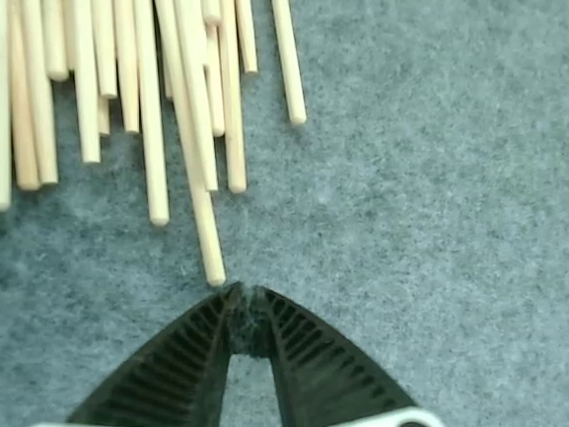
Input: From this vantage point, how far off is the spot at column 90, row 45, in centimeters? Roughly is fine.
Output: 16
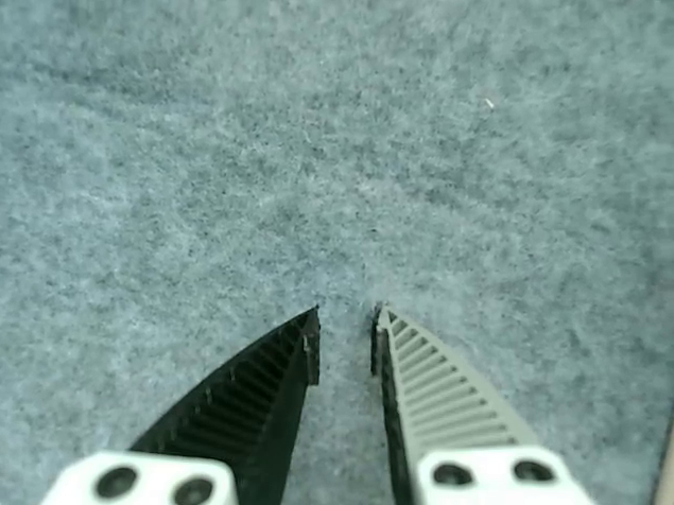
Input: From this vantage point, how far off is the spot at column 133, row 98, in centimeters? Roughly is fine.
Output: 12
